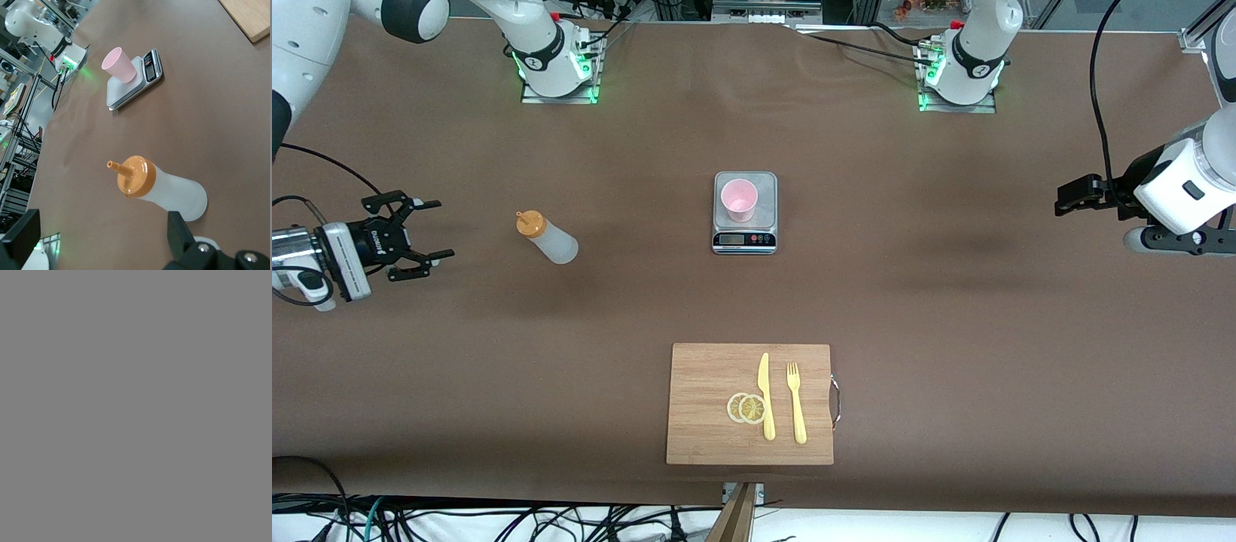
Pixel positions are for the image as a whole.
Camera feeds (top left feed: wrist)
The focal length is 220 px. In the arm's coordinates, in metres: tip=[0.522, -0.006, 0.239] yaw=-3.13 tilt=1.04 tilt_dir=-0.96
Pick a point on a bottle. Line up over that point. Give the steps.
Bottle: at (164, 185)
Going straight down, the gripper lands at: (232, 255)
Offset right in the image ≈ -0.018 m
Offset up in the image ≈ 0.070 m
Image right, in the arm's axes = (cos(yaw), sin(yaw)) = (cos(-3.13), sin(-3.13)) = (-1.000, -0.012)
Image up, in the arm's axes = (-sin(yaw), cos(yaw)) = (0.012, -1.000)
Move = offset right × image right + offset up × image up = -0.018 × (-1.000, -0.012) + 0.070 × (0.012, -1.000) = (0.019, -0.070) m
Goal = tip + move = (0.522, -0.006) + (0.019, -0.070) = (0.541, -0.076) m
Length of the move = √(0.019² + (-0.070)²) = 0.073 m
Lined up before the move (within 0.02 m)? 0.073 ≥ 0.02, so no
